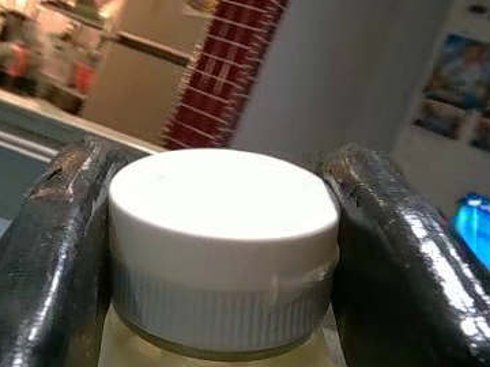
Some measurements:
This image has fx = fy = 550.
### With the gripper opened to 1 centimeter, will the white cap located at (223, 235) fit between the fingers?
no

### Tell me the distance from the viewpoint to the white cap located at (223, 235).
7.0 centimeters

